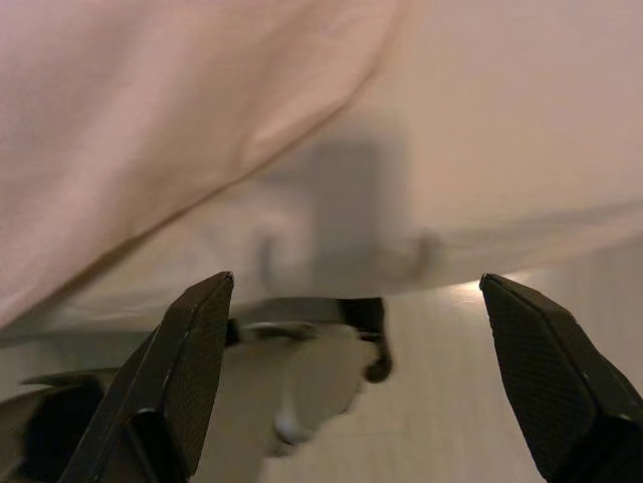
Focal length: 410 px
distance from camera to the surface at column 167, row 389?
6.7 centimeters
distance from camera to the surface at column 343, row 152?
18.2 centimeters
distance from camera to the surface at column 544, row 403?
7.9 centimeters
distance from camera to the surface at column 347, row 89?
17.3 centimeters
distance from camera to the surface at column 605, row 450?
6.6 centimeters
distance from camera to the surface at column 248, row 213?
20.7 centimeters
what is distance of the surface at column 374, row 138 to the camera
17.7 centimeters
